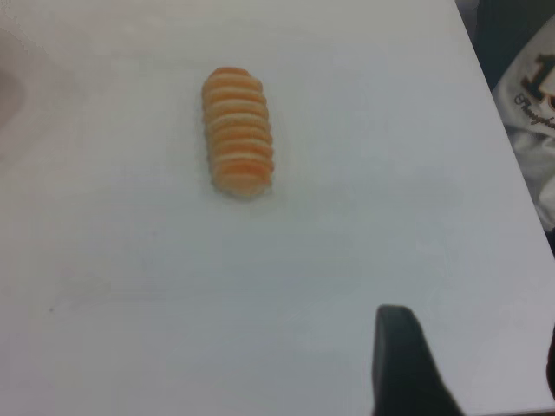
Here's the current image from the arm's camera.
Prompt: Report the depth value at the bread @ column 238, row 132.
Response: 49.5 cm.

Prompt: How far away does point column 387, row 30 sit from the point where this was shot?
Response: 62.8 cm.

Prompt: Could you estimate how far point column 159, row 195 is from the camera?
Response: 50.1 cm.

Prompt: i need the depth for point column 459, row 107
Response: 57.2 cm.

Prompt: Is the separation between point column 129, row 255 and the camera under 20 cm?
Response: No.

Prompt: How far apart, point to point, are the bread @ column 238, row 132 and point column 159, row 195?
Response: 9.7 cm.

